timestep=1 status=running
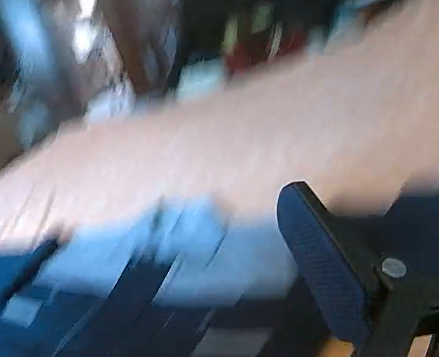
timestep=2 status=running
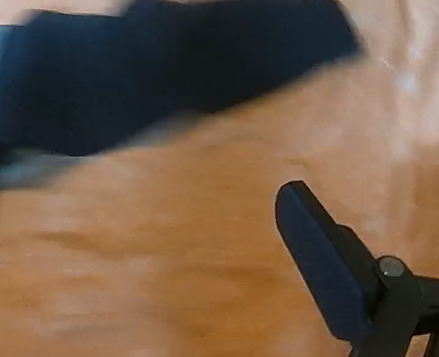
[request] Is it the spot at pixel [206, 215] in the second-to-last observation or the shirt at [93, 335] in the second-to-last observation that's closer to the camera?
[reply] The shirt at [93, 335] in the second-to-last observation
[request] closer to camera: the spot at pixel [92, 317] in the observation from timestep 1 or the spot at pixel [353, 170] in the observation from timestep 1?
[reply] The spot at pixel [92, 317] in the observation from timestep 1
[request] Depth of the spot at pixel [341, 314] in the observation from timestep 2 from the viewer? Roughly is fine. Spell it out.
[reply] Nine centimetres
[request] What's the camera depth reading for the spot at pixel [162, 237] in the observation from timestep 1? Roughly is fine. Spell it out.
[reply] Fifty-one centimetres
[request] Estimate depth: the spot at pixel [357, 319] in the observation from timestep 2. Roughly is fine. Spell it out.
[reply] Eight centimetres
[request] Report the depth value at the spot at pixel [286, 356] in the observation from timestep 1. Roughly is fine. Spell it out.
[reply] Twenty-nine centimetres
